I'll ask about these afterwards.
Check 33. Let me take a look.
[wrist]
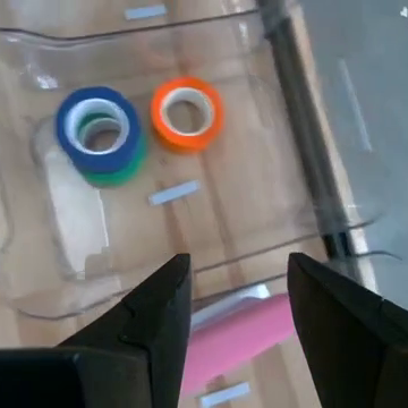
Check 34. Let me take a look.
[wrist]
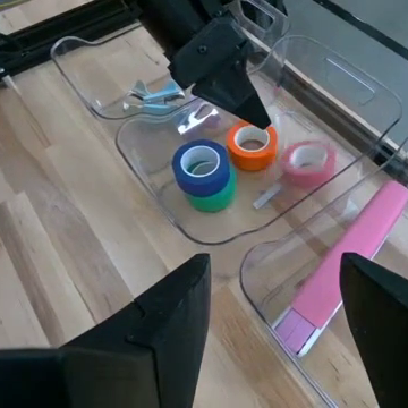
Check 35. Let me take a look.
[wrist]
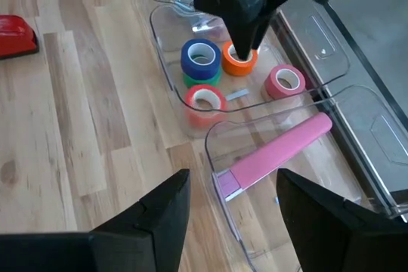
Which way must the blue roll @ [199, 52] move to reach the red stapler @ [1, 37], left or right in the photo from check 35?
Left.
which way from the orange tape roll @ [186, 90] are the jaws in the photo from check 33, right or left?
Right.
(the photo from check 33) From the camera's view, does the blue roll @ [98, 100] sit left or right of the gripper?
Left.
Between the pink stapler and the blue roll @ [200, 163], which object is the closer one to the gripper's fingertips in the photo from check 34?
The pink stapler.
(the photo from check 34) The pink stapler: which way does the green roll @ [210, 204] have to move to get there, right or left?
Right.
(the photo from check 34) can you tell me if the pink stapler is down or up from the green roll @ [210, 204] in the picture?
Down.
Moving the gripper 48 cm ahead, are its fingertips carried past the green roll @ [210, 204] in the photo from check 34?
Yes.
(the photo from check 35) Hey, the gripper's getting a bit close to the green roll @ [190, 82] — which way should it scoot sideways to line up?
Left.
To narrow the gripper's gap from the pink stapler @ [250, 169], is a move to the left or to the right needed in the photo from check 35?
Right.
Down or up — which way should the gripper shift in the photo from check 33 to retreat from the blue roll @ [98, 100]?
Down.
